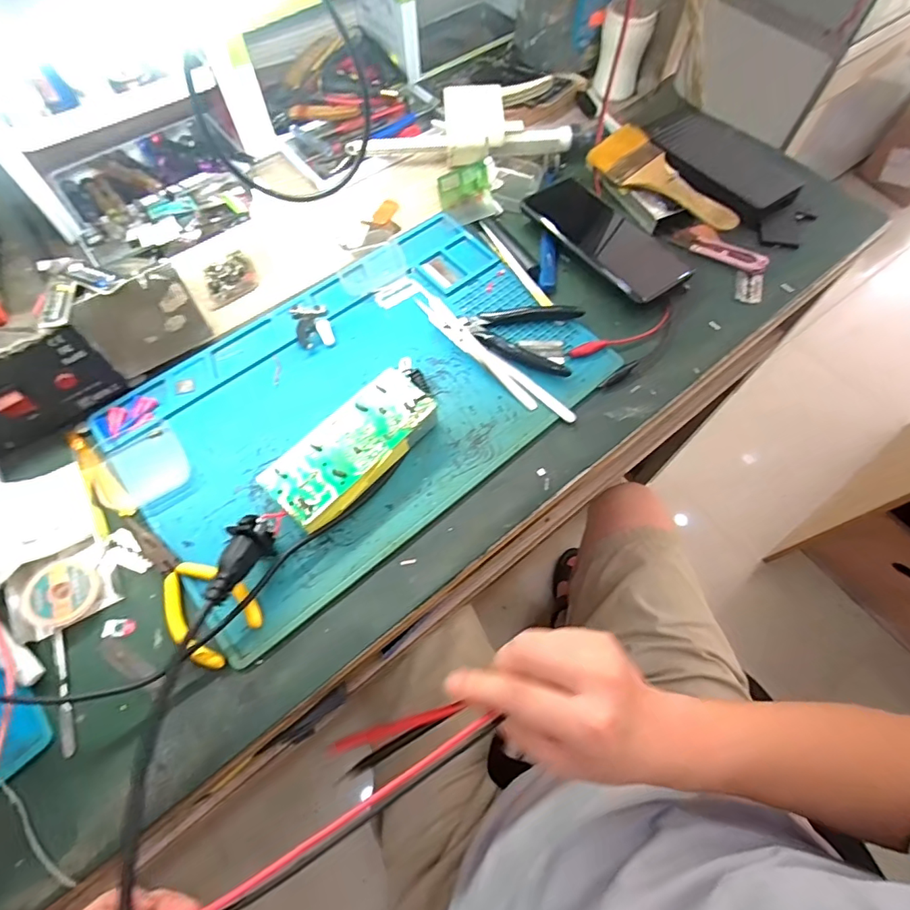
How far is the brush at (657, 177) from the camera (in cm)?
49.5
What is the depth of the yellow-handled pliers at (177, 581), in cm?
34.2
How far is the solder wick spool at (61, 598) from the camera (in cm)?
33.6
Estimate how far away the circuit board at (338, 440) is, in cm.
37.9
